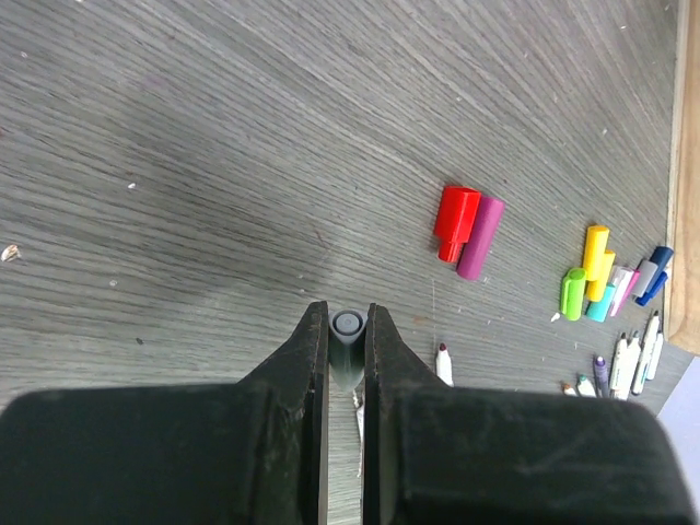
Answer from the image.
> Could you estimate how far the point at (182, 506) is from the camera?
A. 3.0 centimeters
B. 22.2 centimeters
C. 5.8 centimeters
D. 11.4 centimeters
A
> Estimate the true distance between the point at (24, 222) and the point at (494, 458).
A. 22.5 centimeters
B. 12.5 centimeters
B
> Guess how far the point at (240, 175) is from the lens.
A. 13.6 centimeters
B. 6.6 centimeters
A
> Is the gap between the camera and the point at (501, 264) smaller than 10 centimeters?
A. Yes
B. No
B
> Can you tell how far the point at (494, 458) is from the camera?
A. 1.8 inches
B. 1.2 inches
B
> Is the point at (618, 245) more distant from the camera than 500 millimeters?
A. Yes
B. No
B
